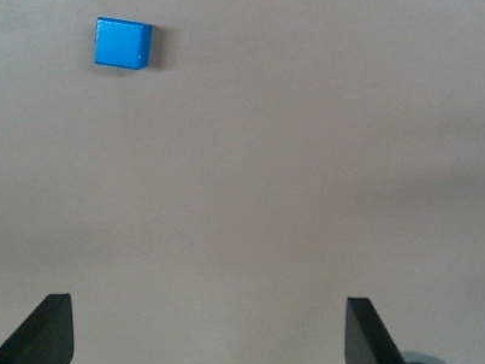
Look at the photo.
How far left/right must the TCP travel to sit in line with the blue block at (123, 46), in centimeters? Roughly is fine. left by 12 cm
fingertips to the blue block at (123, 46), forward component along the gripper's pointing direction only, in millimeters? approximately 350 mm
